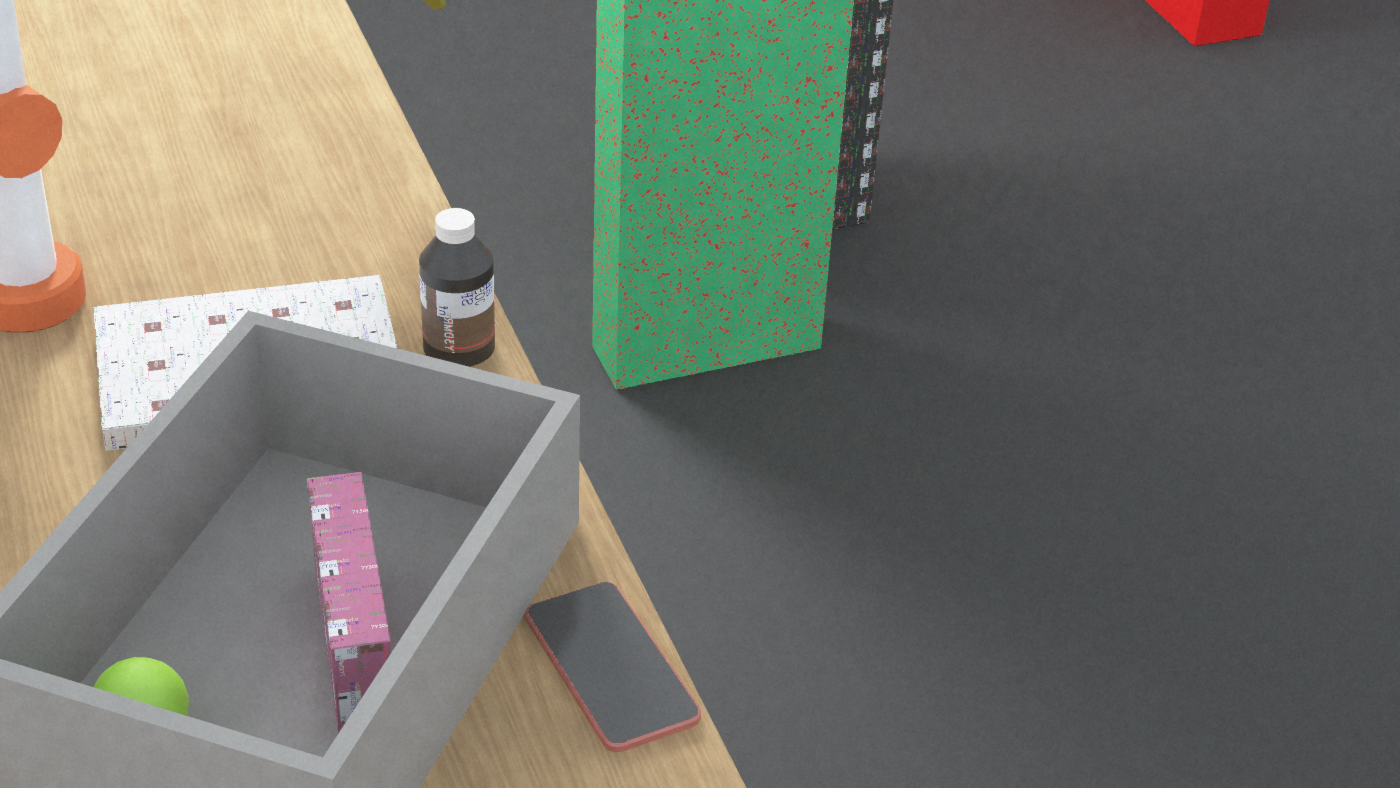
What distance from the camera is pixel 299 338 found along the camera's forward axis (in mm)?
1584

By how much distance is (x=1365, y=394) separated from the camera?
9.813ft

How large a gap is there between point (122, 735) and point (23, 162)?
0.56m

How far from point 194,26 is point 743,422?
3.277 feet

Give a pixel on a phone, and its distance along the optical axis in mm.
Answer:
[612, 666], 1492 mm

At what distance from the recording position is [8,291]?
175.0cm

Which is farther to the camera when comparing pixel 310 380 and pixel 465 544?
pixel 310 380

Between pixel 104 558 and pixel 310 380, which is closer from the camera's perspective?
pixel 104 558

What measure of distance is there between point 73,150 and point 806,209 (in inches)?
44.26

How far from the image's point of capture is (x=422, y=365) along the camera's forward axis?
1.56 m

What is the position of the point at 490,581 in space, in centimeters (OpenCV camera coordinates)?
(-13.8, 12.3, 144.9)

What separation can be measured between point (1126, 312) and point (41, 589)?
6.631 feet

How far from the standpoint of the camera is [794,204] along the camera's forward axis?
284.4cm

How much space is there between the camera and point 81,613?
4.743 feet

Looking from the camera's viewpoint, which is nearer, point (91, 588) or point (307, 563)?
point (91, 588)

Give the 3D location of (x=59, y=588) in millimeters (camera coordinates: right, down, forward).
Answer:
(-410, 125, 1410)

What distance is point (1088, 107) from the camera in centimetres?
355.3

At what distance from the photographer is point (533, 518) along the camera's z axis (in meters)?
1.51
